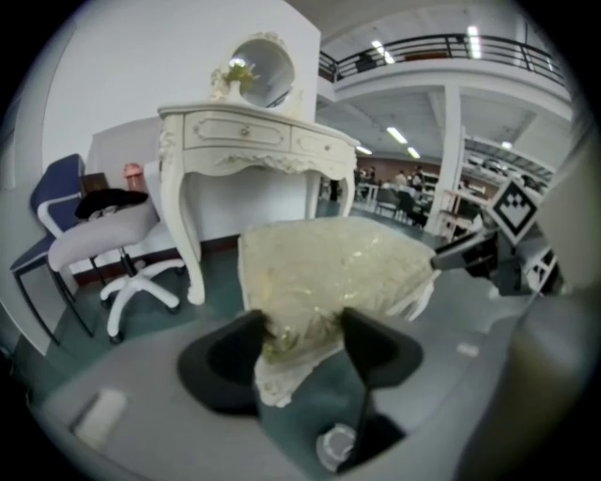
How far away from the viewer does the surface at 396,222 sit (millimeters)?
Depth: 2146 mm.
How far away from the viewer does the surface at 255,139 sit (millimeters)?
Depth: 434 mm.
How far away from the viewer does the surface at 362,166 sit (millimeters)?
Depth: 6088 mm.
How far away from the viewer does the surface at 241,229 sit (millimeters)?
Depth: 973 mm.
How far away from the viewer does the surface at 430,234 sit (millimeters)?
Depth: 1664 mm.
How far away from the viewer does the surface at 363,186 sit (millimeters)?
Depth: 5499 mm.
